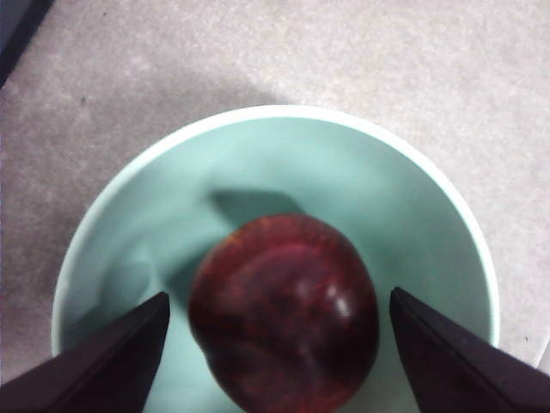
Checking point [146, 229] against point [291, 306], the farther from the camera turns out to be point [146, 229].
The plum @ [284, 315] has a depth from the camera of 0.105 m.
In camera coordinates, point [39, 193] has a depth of 0.150 m.
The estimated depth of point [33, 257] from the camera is 0.150 m.
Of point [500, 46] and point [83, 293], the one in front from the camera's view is point [83, 293].
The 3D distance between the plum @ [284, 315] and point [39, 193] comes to 0.109 m.
